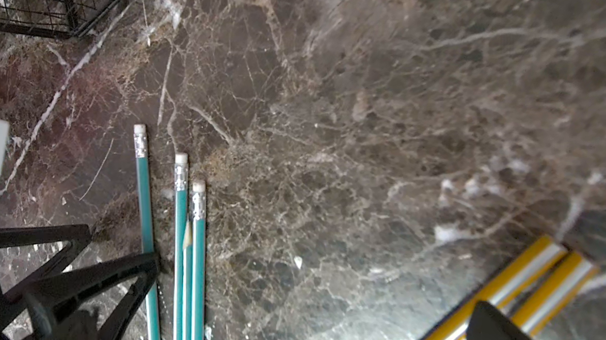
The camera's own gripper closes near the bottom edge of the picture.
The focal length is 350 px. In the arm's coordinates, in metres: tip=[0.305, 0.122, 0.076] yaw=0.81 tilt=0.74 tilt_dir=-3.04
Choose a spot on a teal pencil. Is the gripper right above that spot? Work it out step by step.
Teal pencil: at (138, 128)
Where the gripper would land: (363, 259)
Offset right in the picture ~ -0.145 m
Offset up in the picture ~ 0.052 m
Picture right, in the arm's axes = (cos(yaw), sin(yaw)) = (cos(0.81), sin(0.81)) = (0.689, 0.724)
Picture up, in the arm's axes = (-sin(yaw), cos(yaw)) = (-0.724, 0.689)
Move = offset right * picture right + offset up * picture up = -0.145 * (0.689, 0.724) + 0.052 * (-0.724, 0.689) = (-0.138, -0.069) m
Goal = tip + move = (0.305, 0.122) + (-0.138, -0.069) = (0.167, 0.053) m
Length of the move = sqrt((-0.138)**2 + (-0.069)**2) = 0.154 m
Lined up (within 0.02 m)? 0.154 >= 0.02, so no
